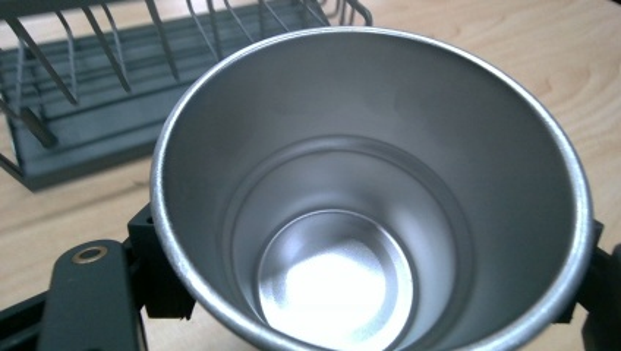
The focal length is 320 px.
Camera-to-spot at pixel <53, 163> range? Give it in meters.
0.185
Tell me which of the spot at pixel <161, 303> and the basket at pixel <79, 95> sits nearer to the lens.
spot at pixel <161, 303>
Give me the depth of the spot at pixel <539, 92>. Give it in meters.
0.269
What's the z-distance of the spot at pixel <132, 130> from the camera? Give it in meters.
0.201
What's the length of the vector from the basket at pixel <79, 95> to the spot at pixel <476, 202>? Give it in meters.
0.241
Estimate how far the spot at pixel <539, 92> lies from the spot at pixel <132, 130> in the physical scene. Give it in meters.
0.319
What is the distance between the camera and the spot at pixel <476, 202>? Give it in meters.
0.080
